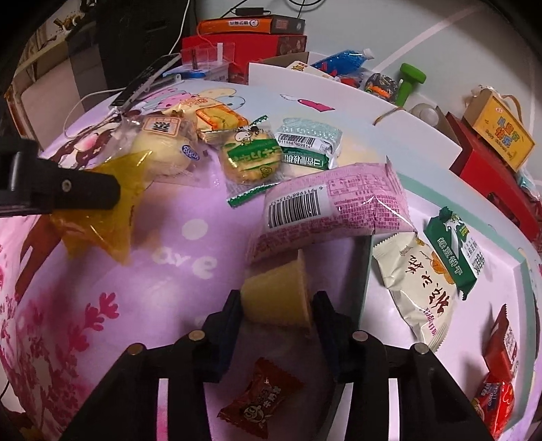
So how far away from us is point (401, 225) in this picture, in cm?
Approximately 10 centimeters
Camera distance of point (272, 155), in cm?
Approximately 17 centimeters
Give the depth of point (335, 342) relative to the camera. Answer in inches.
Approximately 3 inches
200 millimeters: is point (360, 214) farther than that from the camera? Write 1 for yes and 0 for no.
0
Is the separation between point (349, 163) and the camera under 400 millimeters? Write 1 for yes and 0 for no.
1
